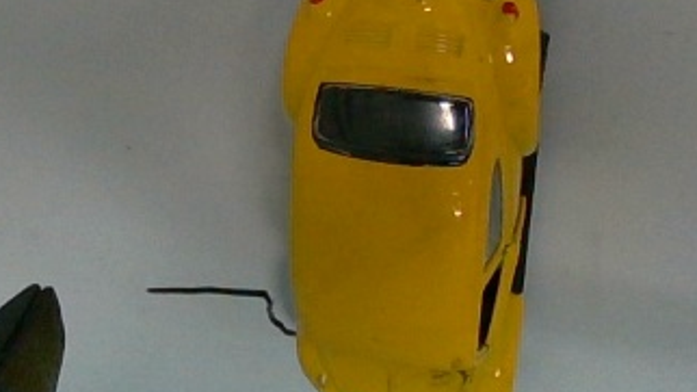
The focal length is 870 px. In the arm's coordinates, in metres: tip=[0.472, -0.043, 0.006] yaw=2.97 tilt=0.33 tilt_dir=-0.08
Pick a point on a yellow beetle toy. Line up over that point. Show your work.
Yellow beetle toy: pixel (410, 182)
Going straight down, the gripper lands at: (459, 115)
Offset right in the picture: about -0.006 m
Offset up in the picture: about -0.011 m
Picture right, in the arm's axes = (cos(yaw), sin(yaw)) = (cos(2.97), sin(2.97)) = (-0.985, 0.171)
Picture up, in the arm's axes = (-sin(yaw), cos(yaw)) = (-0.171, -0.985)
Move = offset right * picture right + offset up * picture up = -0.006 * (-0.985, 0.171) + (-0.011) * (-0.171, -0.985) = (0.008, 0.010) m
New position = tip + move = (0.472, -0.043) + (0.008, 0.010) = (0.480, -0.033) m
Distance to move = sqrt(0.008^2 + 0.010^2) = 0.013 m
Lined up already (within 0.02 m)? 0.013 < 0.02, so yes
